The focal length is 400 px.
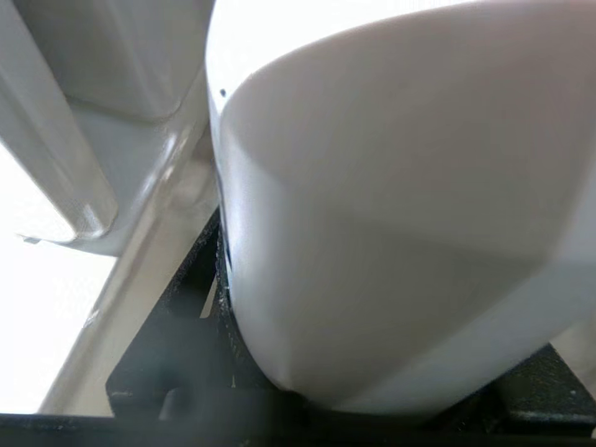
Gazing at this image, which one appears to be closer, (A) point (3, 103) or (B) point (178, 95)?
(A) point (3, 103)

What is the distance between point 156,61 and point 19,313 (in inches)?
6.95

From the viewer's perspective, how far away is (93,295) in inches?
9.98

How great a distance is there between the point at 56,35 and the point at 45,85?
4.9cm

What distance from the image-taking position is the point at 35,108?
0.153 meters

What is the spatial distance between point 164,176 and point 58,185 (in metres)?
0.100

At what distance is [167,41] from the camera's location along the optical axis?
0.729 ft

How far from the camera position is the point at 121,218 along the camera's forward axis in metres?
0.256

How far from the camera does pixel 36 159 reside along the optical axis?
0.544ft

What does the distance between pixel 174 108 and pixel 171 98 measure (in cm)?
1.1

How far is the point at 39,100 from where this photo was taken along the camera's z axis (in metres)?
0.153

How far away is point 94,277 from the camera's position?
256mm

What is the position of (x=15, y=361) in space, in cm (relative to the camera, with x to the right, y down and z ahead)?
(-17.2, 8.4, 23.9)

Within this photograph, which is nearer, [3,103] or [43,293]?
[3,103]

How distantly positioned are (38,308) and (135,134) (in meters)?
0.126

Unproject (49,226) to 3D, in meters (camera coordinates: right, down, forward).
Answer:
(-0.135, 0.002, 0.215)

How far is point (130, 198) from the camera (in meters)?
0.259

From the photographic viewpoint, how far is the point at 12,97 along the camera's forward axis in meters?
0.142

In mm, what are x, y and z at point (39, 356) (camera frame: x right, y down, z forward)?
(-159, 82, 241)

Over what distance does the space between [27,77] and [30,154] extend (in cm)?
3.3
